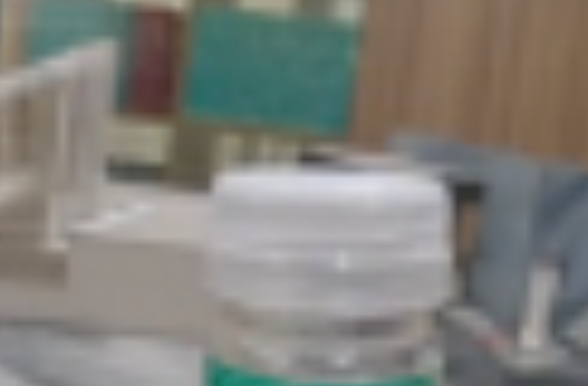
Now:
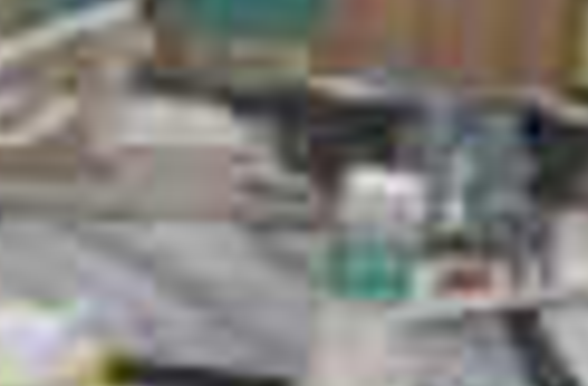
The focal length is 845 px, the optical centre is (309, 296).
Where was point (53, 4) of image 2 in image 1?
hidden
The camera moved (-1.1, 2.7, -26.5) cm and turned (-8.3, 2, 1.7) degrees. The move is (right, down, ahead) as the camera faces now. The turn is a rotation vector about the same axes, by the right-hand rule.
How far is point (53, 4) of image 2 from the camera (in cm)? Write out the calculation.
Match in image 1: hidden, so can't triangulate
Depth ≈ 232.5 cm
